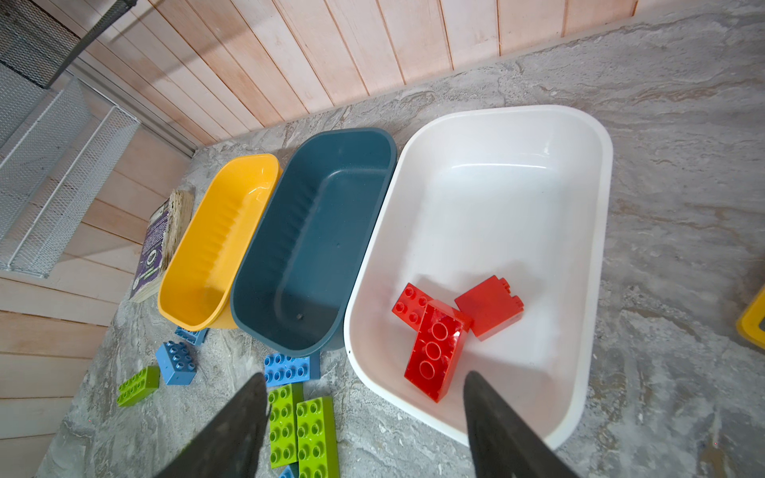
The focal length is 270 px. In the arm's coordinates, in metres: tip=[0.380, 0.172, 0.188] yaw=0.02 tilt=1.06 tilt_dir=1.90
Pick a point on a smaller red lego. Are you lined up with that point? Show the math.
Smaller red lego: pixel (487, 302)
Where the gripper would land if it went straight down: (447, 390)
Offset right in the image ≈ 0.040 m
Offset up in the image ≈ 0.056 m
Image right, in the arm's axes = (cos(yaw), sin(yaw)) = (cos(0.02), sin(0.02)) = (1.000, 0.020)
Image up, in the arm's axes = (-sin(yaw), cos(yaw)) = (-0.020, 1.000)
Move = offset right × image right + offset up × image up = 0.040 × (1.000, 0.020) + 0.056 × (-0.020, 1.000) = (0.039, 0.057) m
Target = tip + move = (0.380, 0.172) + (0.039, 0.057) = (0.419, 0.229) m
Length of the move = √(0.039² + 0.057²) = 0.069 m
Lined up (within 0.02 m)? 0.069 ≥ 0.02, so no
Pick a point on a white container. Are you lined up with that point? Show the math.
White container: pixel (495, 203)
Where the gripper would land if it went straight down: (447, 390)
Offset right in the image ≈ 0.066 m
Offset up in the image ≈ 0.156 m
Image right, in the arm's axes = (cos(yaw), sin(yaw)) = (cos(0.02), sin(0.02)) = (1.000, 0.020)
Image up, in the arm's axes = (-sin(yaw), cos(yaw)) = (-0.020, 1.000)
Move = offset right × image right + offset up × image up = 0.066 × (1.000, 0.020) + 0.156 × (-0.020, 1.000) = (0.063, 0.157) m
Target = tip + move = (0.380, 0.172) + (0.063, 0.157) = (0.443, 0.329) m
Length of the move = √(0.063² + 0.157²) = 0.169 m
Lined up (within 0.02 m)? 0.169 ≥ 0.02, so no
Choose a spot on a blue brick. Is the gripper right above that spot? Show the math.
Blue brick: pixel (173, 359)
Where the gripper would land if it went straight down: (447, 390)
Offset right in the image ≈ -0.373 m
Offset up in the image ≈ 0.040 m
Image right, in the arm's axes = (cos(yaw), sin(yaw)) = (cos(0.02), sin(0.02)) = (1.000, 0.020)
Image up, in the arm's axes = (-sin(yaw), cos(yaw)) = (-0.020, 1.000)
Move = offset right × image right + offset up × image up = -0.373 × (1.000, 0.020) + 0.040 × (-0.020, 1.000) = (-0.374, 0.033) m
Target = tip + move = (0.380, 0.172) + (-0.374, 0.033) = (0.006, 0.205) m
Length of the move = √((-0.374)² + 0.033²) = 0.375 m
Lined up (within 0.02 m)? 0.375 ≥ 0.02, so no
